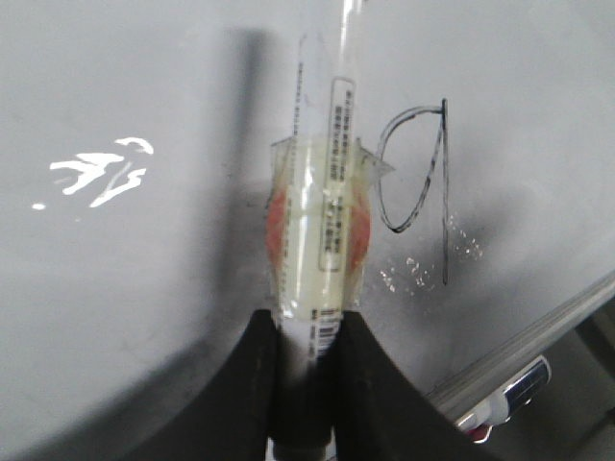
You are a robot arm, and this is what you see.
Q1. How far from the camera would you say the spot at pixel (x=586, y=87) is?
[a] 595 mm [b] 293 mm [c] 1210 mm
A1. b

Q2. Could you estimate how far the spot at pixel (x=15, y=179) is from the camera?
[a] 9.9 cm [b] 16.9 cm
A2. a

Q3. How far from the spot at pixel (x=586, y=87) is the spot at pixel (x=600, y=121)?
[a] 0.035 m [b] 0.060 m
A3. a

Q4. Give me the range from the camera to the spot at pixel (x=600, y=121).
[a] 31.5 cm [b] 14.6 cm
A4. a

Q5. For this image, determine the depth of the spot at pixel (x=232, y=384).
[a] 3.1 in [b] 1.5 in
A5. a

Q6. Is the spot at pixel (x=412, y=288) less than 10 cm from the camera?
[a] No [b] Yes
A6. a

